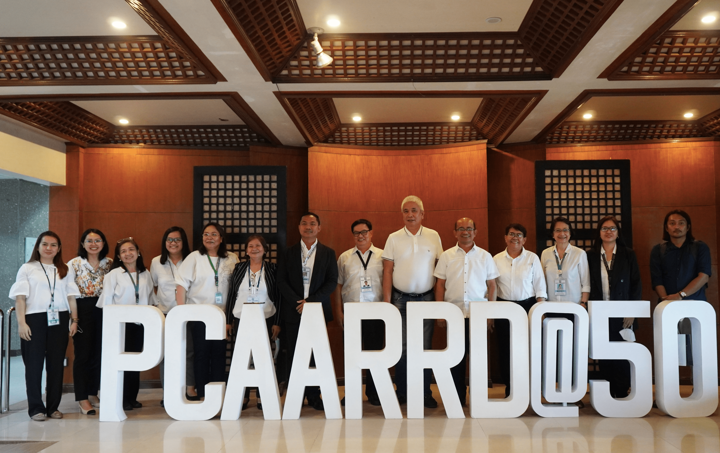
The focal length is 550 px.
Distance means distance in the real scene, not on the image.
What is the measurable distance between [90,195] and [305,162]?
8.45 ft

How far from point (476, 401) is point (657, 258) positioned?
2.48 metres

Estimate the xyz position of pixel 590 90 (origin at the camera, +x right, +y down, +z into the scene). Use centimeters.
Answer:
(201, -119, 482)

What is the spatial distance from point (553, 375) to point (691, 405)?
1.05 metres

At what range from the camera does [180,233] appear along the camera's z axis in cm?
521

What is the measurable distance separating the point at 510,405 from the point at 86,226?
5.15 m

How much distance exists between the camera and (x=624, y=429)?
152 inches

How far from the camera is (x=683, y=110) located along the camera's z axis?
5953 millimetres

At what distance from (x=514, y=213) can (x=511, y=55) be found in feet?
8.77

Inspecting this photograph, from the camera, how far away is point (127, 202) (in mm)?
6633

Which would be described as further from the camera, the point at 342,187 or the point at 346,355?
the point at 342,187

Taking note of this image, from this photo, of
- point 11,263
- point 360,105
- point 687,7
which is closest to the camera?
point 687,7

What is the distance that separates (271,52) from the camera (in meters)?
4.13

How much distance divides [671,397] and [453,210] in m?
3.09

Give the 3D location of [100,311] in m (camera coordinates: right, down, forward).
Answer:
(-2.24, 0.73, 4.78)

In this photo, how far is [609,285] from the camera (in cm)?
486

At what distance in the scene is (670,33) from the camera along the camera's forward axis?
4004 millimetres

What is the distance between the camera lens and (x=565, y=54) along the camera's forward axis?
409 cm

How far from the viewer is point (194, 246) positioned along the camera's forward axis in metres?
5.68

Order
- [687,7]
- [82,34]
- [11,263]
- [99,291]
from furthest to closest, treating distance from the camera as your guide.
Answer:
[11,263] > [99,291] > [82,34] > [687,7]

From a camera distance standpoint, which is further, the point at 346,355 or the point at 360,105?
the point at 360,105

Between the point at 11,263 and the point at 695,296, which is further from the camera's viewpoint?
the point at 11,263

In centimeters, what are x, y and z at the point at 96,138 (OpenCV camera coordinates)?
(-312, -104, 657)
